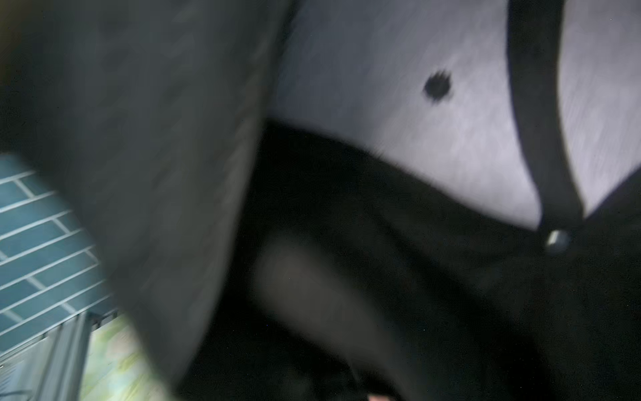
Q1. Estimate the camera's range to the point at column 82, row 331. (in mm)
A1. ~471 mm

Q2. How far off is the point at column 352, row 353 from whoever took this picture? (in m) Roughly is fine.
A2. ~0.08 m

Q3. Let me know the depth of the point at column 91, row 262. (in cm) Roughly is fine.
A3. ~49 cm

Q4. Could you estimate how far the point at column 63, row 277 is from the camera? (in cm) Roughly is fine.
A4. ~48 cm

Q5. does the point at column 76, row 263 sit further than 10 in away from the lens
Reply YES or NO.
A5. YES

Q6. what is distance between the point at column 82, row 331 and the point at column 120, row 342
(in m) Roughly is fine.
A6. ~0.11 m

